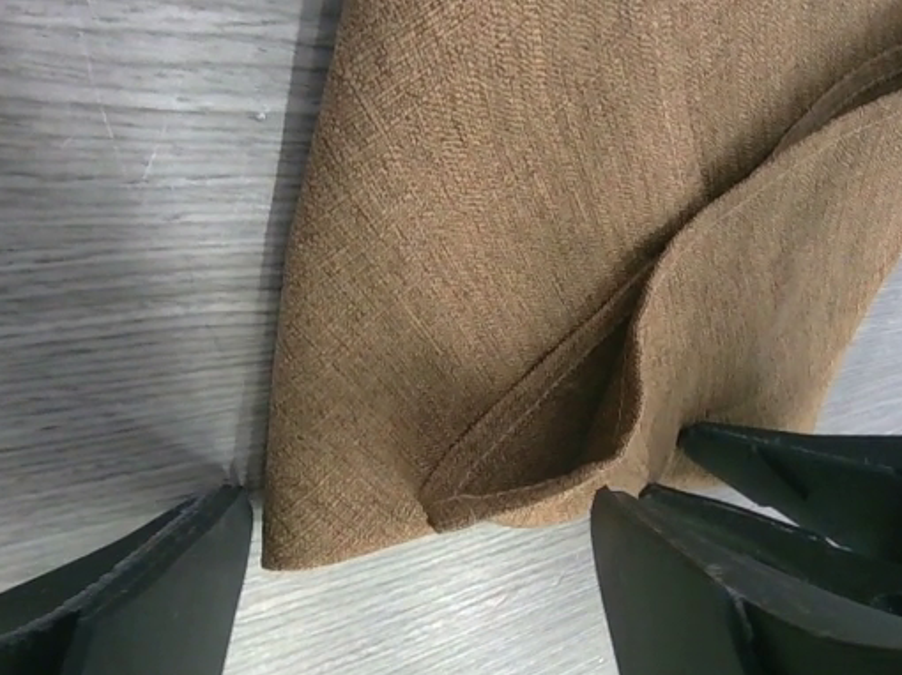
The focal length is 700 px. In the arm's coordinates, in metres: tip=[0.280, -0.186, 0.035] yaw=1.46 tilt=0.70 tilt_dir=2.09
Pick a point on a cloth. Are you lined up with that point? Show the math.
Cloth: at (602, 219)
Going straight down, the gripper lands at: (377, 469)
Gap right in the picture ≈ 0.065 m
Gap up in the picture ≈ 0.049 m
Picture right, in the arm's axes = (cos(yaw), sin(yaw)) = (cos(1.46), sin(1.46)) = (0.111, 0.994)
Picture up, in the arm's axes = (-sin(yaw), cos(yaw)) = (-0.994, 0.111)
Move = gap right · picture right + gap up · picture up = 0.065 · (0.111, 0.994) + 0.049 · (-0.994, 0.111) = (-0.041, 0.070) m
Target = tip + move = (0.280, -0.186) + (-0.041, 0.070) = (0.239, -0.116) m
Length of the move = √((-0.041)² + 0.070²) = 0.081 m
Lined up (within 0.02 m)? 0.081 ≥ 0.02, so no
